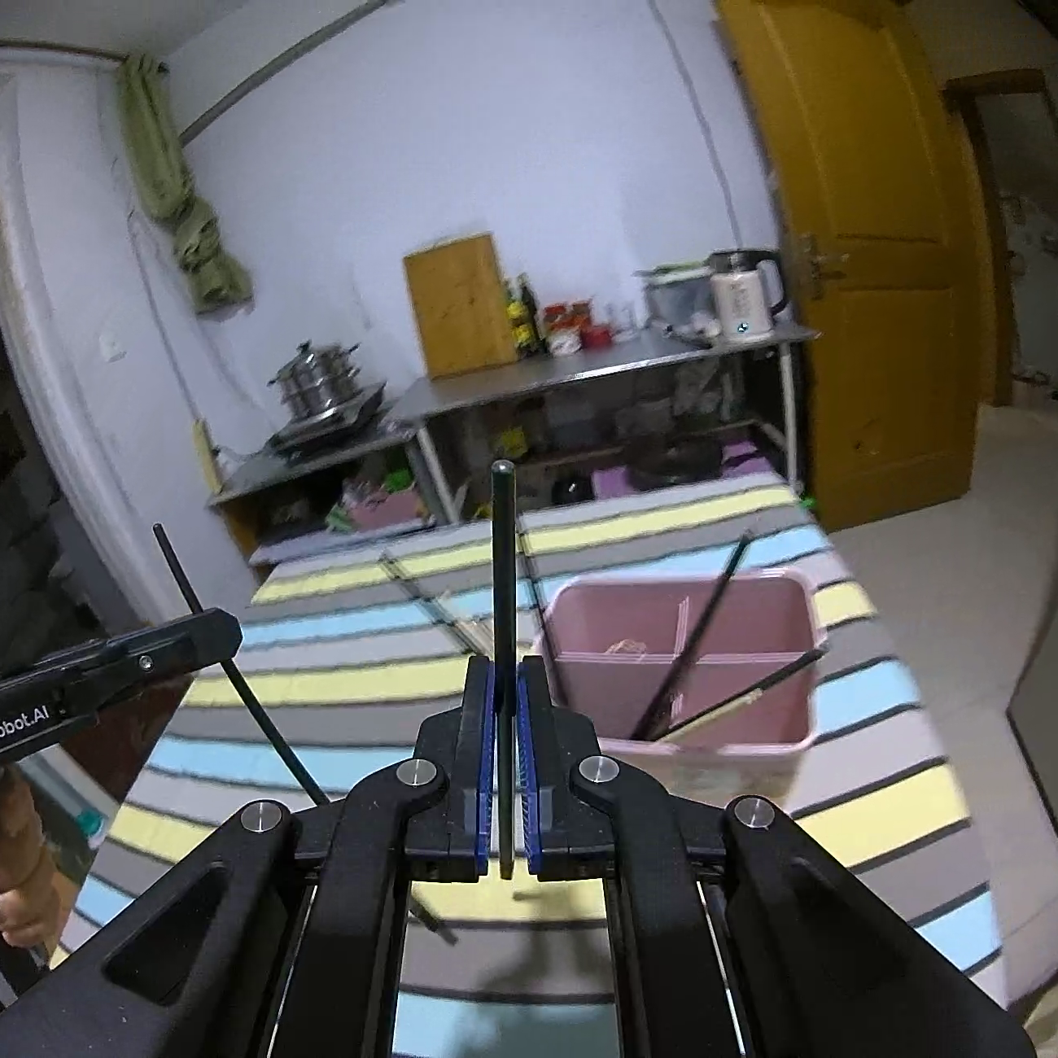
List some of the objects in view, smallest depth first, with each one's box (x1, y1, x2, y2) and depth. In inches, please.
- pink plastic basket: [536, 570, 825, 804], 11.8 in
- electric kettle: [708, 249, 789, 341], 40.8 in
- clear plastic container: [644, 265, 715, 332], 49.9 in
- wooden cutting board: [404, 234, 518, 378], 56.9 in

